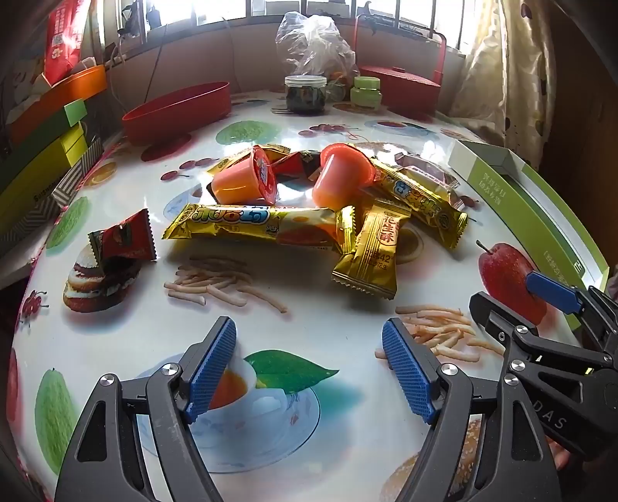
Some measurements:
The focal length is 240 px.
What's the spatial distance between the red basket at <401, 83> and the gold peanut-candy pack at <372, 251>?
0.452 m
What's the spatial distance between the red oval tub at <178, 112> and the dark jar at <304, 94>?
0.202 m
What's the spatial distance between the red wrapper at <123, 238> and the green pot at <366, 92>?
0.427 m
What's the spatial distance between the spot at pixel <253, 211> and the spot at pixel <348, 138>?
0.198 m
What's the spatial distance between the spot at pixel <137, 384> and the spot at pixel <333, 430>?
0.087 m
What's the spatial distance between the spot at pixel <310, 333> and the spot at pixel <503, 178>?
0.344 m
